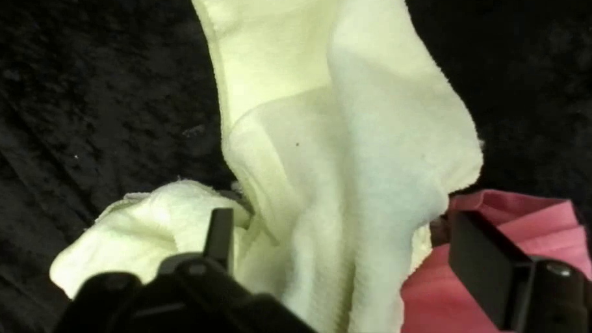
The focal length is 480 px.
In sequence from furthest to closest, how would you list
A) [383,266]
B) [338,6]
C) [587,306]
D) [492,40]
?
[492,40] → [338,6] → [383,266] → [587,306]

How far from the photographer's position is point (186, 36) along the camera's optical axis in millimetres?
252

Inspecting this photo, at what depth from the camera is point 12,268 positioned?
0.994 ft

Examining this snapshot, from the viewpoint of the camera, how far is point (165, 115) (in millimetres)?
267

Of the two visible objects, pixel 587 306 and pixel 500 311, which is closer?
pixel 587 306

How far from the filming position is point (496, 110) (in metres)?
0.254

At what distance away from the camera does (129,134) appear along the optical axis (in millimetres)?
272

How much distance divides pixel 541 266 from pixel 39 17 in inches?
10.44

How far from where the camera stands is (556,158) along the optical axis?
0.259 m

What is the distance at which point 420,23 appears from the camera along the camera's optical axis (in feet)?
0.799

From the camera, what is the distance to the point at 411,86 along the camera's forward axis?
0.696 feet

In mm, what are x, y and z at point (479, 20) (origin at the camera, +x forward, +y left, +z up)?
(241, -89, 71)

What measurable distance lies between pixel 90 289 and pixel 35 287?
0.802 ft

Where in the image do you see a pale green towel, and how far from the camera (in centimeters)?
(391,137), 19.5 centimeters

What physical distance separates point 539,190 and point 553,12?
0.298ft

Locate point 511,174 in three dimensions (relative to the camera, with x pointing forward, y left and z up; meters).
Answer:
(0.264, -0.113, -0.004)

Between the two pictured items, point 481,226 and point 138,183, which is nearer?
point 481,226

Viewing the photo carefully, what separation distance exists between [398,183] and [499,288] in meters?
0.060
